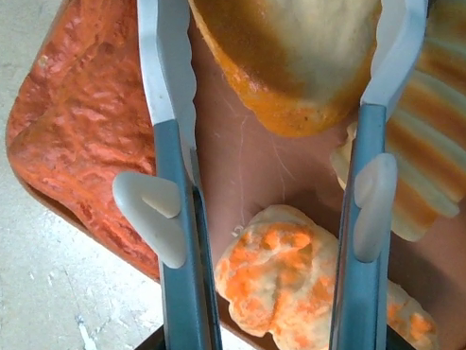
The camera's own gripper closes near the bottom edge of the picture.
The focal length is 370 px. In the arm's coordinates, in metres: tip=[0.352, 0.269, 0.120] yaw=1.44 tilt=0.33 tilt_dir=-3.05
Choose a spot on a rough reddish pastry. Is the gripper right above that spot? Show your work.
Rough reddish pastry: pixel (74, 120)
Going straight down, the gripper lands at: (285, 261)
Gap right in the picture: about -0.088 m
Gap up in the picture: about 0.061 m
Picture right, in the arm's axes = (cos(yaw), sin(yaw)) = (cos(1.44), sin(1.44)) = (0.130, 0.991)
Picture up, in the arm's axes = (-sin(yaw), cos(yaw)) = (-0.991, 0.130)
Move = gap right * picture right + gap up * picture up = -0.088 * (0.130, 0.991) + 0.061 * (-0.991, 0.130) = (-0.072, -0.079) m
Target = tip + move = (0.352, 0.269) + (-0.072, -0.079) = (0.280, 0.190) m
Length of the move = sqrt((-0.072)^2 + (-0.079)^2) = 0.107 m
Lined up (within 0.02 m)? 0.107 >= 0.02, so no
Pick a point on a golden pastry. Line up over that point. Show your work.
Golden pastry: pixel (291, 53)
Going straight down, the gripper lands at: (285, 261)
Gap right in the picture: about 0.004 m
Gap up in the picture: about 0.080 m
Picture right, in the arm's axes = (cos(yaw), sin(yaw)) = (cos(1.44), sin(1.44)) = (0.130, 0.991)
Picture up, in the arm's axes = (-sin(yaw), cos(yaw)) = (-0.991, 0.130)
Move = gap right * picture right + gap up * picture up = 0.004 * (0.130, 0.991) + 0.080 * (-0.991, 0.130) = (-0.079, 0.014) m
Target = tip + move = (0.352, 0.269) + (-0.079, 0.014) = (0.273, 0.283) m
Length of the move = sqrt((-0.079)^2 + 0.014^2) = 0.080 m
Lined up already (within 0.02 m)? 0.080 >= 0.02, so no
